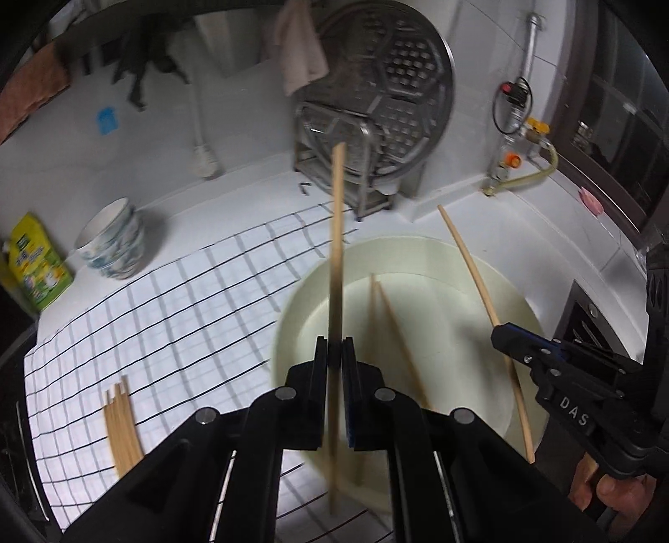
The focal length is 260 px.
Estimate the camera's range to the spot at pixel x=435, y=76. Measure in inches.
I'd estimate 8.2 in.
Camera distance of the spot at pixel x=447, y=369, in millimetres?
It's about 245 mm away.
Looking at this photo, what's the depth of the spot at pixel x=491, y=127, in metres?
0.394 m from the camera.
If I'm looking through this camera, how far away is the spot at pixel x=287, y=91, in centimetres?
31.7 cm from the camera.
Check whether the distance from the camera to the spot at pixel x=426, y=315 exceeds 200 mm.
Yes.
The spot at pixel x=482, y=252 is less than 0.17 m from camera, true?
No.
